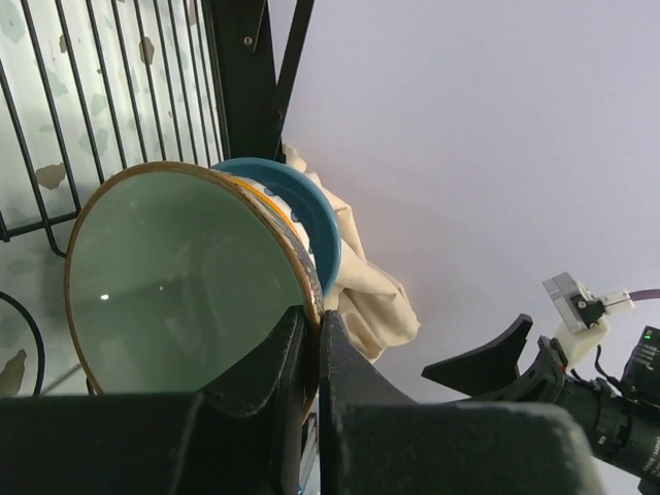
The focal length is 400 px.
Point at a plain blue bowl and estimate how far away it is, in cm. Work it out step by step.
Location: (310, 205)
Opposite edges: (248, 158), (340, 262)
Apparent size = √((340 − 248)² + (262 − 158)²) = 139 px
Actual size ≈ 8.8 cm
Depth = focal length × actual size ÷ apparent size = 400 × 8.8 ÷ 139 = 25.3 cm
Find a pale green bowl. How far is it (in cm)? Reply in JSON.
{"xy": [184, 272], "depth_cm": 17.8}
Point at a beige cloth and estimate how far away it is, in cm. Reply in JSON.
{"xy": [372, 303], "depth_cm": 49.8}
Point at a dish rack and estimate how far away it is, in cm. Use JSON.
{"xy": [116, 85], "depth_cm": 23.1}
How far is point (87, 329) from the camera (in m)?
0.165
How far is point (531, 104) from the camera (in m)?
0.505
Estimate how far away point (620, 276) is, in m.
0.535
